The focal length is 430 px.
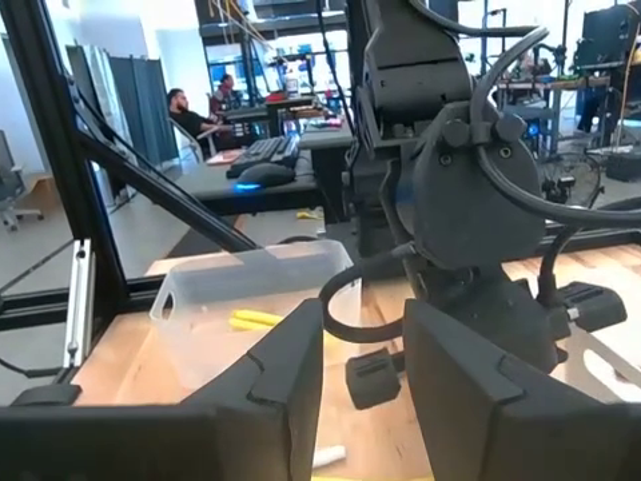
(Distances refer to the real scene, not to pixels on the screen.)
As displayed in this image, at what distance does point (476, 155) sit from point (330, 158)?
68.8cm

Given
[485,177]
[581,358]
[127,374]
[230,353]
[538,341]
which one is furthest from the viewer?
[127,374]

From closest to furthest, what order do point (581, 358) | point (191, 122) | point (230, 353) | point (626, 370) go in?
point (626, 370)
point (581, 358)
point (230, 353)
point (191, 122)

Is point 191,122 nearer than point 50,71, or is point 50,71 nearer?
point 50,71

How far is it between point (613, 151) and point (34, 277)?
470.3cm

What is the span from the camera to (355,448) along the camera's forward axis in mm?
321

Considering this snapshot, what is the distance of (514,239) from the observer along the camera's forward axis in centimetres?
20.0

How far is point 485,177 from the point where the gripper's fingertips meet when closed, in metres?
0.119

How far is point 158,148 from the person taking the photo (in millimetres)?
5038

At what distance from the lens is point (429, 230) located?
203 millimetres

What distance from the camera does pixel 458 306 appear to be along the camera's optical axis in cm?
24.6

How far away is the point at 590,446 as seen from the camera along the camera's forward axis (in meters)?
0.043

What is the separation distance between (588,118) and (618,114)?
27.6 centimetres

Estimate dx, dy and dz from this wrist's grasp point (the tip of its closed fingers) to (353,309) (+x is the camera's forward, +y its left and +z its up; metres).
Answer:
(0.298, -0.019, -0.046)

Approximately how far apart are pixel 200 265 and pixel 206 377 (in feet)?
0.496

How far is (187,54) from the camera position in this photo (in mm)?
4718

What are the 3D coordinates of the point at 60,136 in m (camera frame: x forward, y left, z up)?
(0.483, 0.289, 0.115)

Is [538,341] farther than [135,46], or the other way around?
[135,46]

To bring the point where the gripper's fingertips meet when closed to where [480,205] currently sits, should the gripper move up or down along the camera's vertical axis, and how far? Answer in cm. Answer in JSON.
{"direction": "up", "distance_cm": 3.6}

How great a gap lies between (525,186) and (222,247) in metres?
0.430

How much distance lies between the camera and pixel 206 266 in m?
0.516

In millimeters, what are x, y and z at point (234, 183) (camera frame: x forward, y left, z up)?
(934, 185, 121)

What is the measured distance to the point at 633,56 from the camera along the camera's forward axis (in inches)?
145.04

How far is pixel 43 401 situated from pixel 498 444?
45.7cm

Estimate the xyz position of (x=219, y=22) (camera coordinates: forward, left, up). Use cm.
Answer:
(462.0, 107.4, 232.5)

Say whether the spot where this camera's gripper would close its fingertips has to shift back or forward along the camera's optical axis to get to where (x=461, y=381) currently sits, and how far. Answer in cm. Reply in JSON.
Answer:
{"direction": "back", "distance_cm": 3.7}

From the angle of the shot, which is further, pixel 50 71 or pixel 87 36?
pixel 87 36
